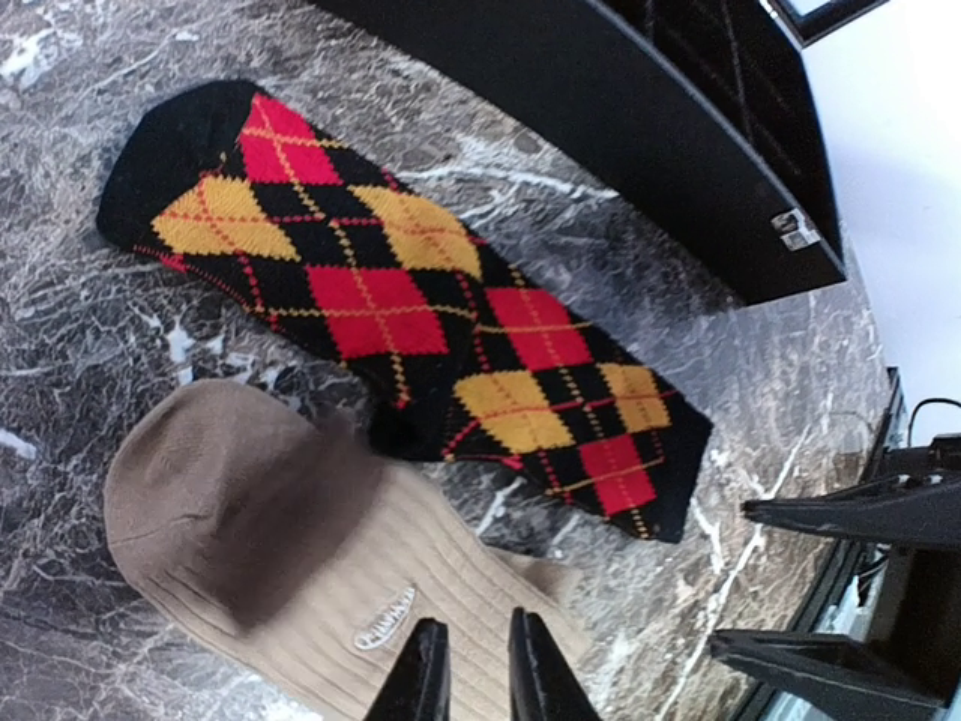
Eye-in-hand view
Q: Reading the image line by line, starting at the top like a page of text, which of the tan-brown ribbed fabric sock at pixel column 298, row 552 or the argyle sock at pixel column 228, row 188 comes later?
A: The tan-brown ribbed fabric sock
Q: If the tan-brown ribbed fabric sock at pixel column 298, row 552 were slid sideways to the nearer side edge of the photo, which edge would it reach, left or right?
A: Left
